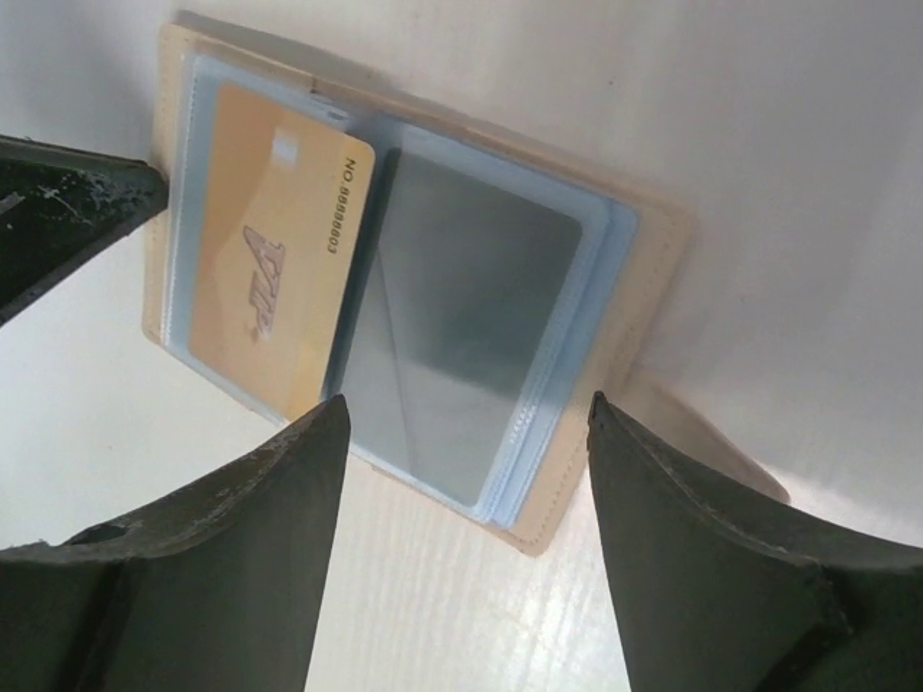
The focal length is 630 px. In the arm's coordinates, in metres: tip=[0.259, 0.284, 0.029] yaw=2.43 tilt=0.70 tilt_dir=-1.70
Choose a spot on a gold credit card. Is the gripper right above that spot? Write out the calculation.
Gold credit card: pixel (275, 273)
Where the gripper would land: (502, 383)
Error right in the image ≈ -0.065 m
Error up in the image ≈ 0.027 m
Image right, in the arm's axes = (cos(yaw), sin(yaw)) = (cos(2.43), sin(2.43)) = (-0.757, 0.653)
Image up, in the arm's axes = (-sin(yaw), cos(yaw)) = (-0.653, -0.757)
Move = error right · image right + error up · image up = -0.065 · (-0.757, 0.653) + 0.027 · (-0.653, -0.757) = (0.032, -0.063) m
Goal = tip + move = (0.259, 0.284) + (0.032, -0.063) = (0.291, 0.221) m
Distance to move = √(0.032² + (-0.063)²) = 0.071 m
Lined up (within 0.02 m)? 0.071 ≥ 0.02, so no
